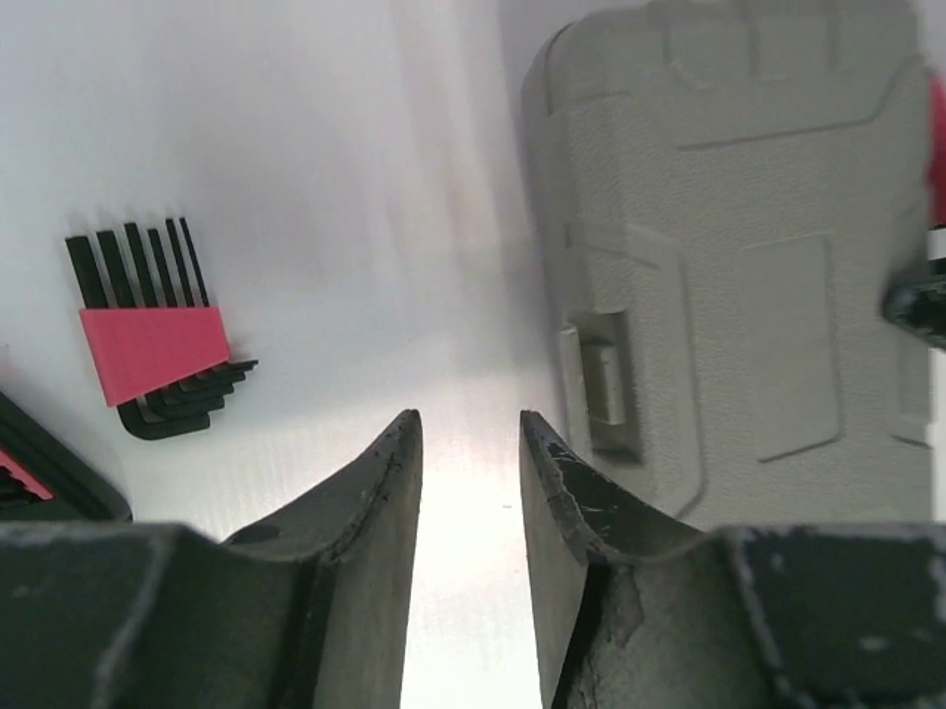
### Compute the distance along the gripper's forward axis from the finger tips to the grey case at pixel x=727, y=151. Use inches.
I'd say 2.7 inches.

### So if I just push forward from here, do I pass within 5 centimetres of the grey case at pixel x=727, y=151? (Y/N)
N

